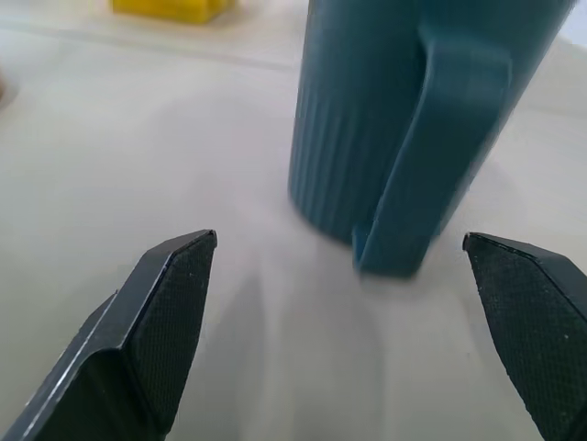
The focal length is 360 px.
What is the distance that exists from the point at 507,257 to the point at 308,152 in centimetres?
8.0

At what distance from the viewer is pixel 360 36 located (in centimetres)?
10.0

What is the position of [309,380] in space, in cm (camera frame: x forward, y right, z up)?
(11.2, 0.7, -5.0)

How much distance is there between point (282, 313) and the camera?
12.8 cm

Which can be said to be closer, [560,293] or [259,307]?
[560,293]

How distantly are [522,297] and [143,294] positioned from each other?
0.253 ft

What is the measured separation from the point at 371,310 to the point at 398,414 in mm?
35

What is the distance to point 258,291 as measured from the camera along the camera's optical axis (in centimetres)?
13.3

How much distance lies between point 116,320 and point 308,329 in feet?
0.25

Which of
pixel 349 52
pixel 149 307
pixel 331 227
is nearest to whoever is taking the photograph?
pixel 149 307

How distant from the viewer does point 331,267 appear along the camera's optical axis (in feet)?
0.48

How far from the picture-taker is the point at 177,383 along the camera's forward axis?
0.235ft

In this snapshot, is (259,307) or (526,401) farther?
(259,307)

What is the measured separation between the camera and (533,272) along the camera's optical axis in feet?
0.24

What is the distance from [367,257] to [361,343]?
3.1cm

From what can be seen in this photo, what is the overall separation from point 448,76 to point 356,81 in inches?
1.15

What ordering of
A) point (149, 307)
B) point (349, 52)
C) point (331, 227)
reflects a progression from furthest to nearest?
point (331, 227) → point (349, 52) → point (149, 307)

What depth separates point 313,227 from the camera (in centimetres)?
16.3

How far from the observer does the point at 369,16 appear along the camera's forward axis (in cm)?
9.5

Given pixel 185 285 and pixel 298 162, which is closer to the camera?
pixel 185 285

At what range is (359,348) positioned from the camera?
11.9 cm

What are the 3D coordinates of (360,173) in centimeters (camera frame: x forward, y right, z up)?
(12.6, 2.5, 1.6)

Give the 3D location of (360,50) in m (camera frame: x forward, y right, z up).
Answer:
(0.102, 0.021, 0.048)
